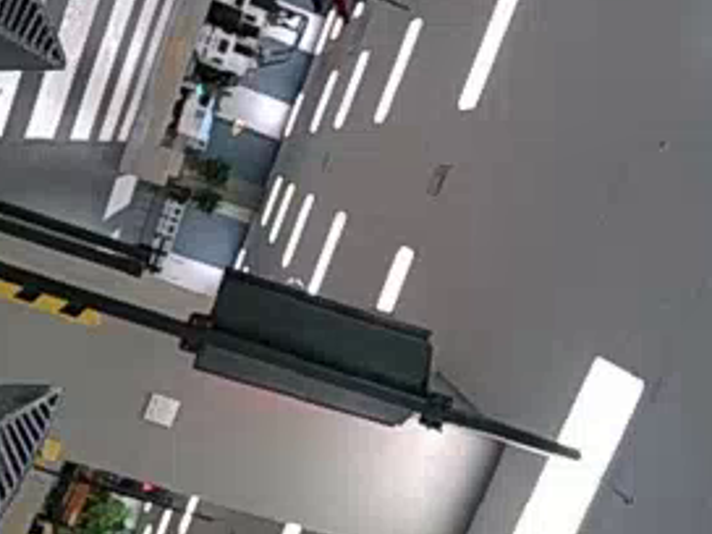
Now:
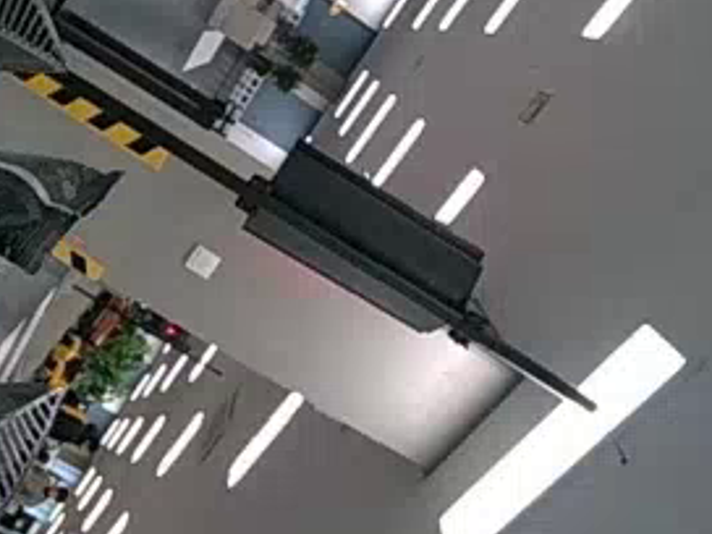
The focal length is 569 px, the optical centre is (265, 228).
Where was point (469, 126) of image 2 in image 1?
[386, 209]
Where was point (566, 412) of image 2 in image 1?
[555, 468]
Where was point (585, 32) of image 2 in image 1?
[460, 105]
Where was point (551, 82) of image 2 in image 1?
[445, 155]
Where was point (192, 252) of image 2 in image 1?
[148, 402]
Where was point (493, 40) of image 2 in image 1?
[383, 128]
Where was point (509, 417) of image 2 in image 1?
[506, 487]
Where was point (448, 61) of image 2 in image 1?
[351, 154]
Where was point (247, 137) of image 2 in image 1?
[181, 266]
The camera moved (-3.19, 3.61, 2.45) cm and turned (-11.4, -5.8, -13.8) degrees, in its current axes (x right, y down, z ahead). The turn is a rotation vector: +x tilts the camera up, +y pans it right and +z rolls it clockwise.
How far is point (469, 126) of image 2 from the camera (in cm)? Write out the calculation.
In image 1: (386, 209)
Lens distortion: small
With the camera's turn undone = (386, 209) rotated by (11.4, 5.8, 13.8) degrees = (466, 131)
Disparity in y = 131 − 126 = 5 px, too small to triangulate
Depth ≈ 504.7 cm
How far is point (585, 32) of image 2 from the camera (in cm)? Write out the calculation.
In image 1: (460, 105)
Lens distortion: small
With the camera's turn undone = (460, 105) rotated by (11.4, 5.8, 13.8) degrees = (582, 36)
Disparity in y = 36 − 32 = 4 px, too small to triangulate
Depth ≈ 401.8 cm
